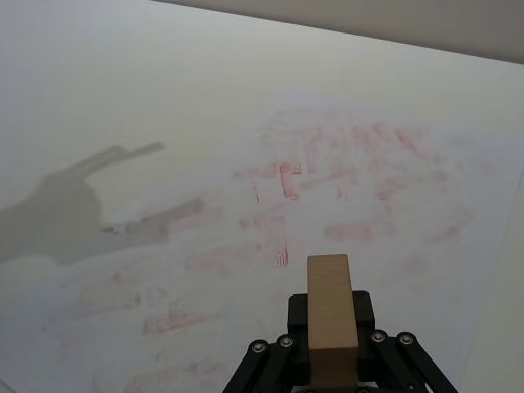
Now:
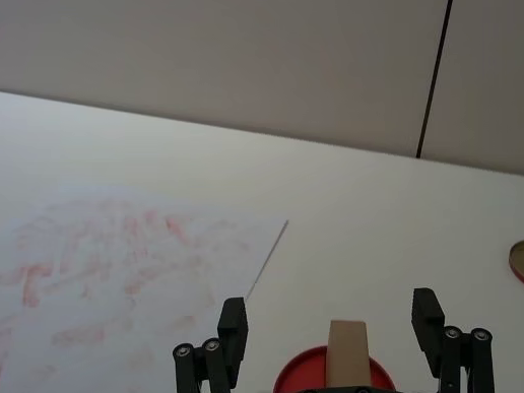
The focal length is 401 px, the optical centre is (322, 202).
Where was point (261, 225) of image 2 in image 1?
[499, 147]
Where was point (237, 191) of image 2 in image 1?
[460, 110]
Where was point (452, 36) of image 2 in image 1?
out of view
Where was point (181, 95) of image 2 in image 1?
[377, 11]
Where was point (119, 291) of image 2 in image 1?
[371, 196]
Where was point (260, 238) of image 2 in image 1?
[502, 160]
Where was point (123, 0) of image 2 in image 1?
out of view
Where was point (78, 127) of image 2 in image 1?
[279, 40]
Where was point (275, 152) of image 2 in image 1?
[489, 74]
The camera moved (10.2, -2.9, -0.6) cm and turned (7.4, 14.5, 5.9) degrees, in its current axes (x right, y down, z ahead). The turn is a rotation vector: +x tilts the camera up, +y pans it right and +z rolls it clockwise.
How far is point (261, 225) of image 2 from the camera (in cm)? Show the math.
Same point in image 1: (499, 147)
Lens distortion: small
Without the rotation = (499, 147) rotated by (-7.4, -14.5, -5.9) degrees = (383, 190)
Parallax in x = 383 - 261 = 122 px
Pixels from centre = 383 - 322 = 61 px
Depth = (focal length * move right - pixels from centre * move ahead) / parallax = (401 * 10.2 - 61 * (-0.6)) / 122 = (4090.2 - (-36.6)) / 122 = 4126.8 / 122 = 33.8 cm
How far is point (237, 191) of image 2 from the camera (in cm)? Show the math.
Same point in image 1: (460, 110)
Lens distortion: small
Without the rotation = (460, 110) rotated by (-7.4, -14.5, -5.9) degrees = (345, 159)
Parallax in x = 345 - 237 = 108 px
Pixels from centre = 345 - 322 = 23 px
Depth = (focal length * move right - pixels from centre * move ahead) / parallax = (401 * 10.2 - 23 * (-0.6)) / 108 = (4090.2 - (-13.8)) / 108 = 4104 / 108 = 38.0 cm
